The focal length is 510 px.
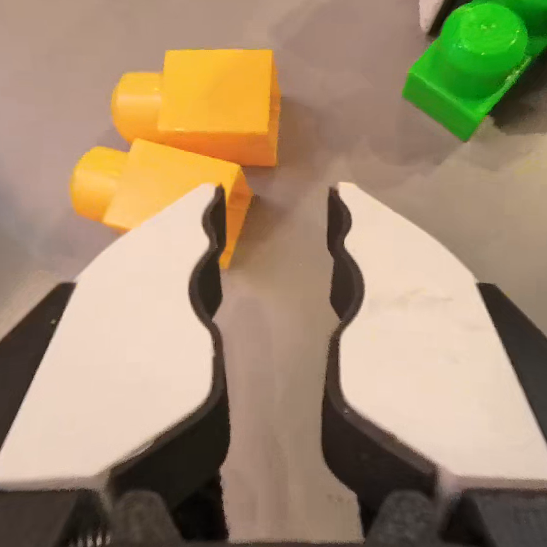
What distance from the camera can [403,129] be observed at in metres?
0.193

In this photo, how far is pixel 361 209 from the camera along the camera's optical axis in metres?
0.113

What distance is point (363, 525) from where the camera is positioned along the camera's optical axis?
0.173 meters

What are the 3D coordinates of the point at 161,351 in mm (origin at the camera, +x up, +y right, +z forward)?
(-12, -17, 80)

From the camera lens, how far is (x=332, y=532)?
0.173 m

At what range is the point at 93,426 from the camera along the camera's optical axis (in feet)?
0.231

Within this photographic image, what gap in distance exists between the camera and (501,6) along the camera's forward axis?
0.155m

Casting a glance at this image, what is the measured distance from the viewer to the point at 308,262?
18.8cm

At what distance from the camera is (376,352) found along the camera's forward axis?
80 millimetres

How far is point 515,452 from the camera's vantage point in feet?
0.219
